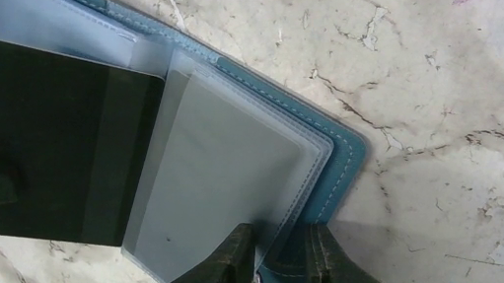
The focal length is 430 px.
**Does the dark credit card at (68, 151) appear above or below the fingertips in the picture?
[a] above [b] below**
[a]

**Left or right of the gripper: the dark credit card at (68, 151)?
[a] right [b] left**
[b]

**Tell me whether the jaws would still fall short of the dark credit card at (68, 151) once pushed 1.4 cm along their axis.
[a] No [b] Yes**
[b]

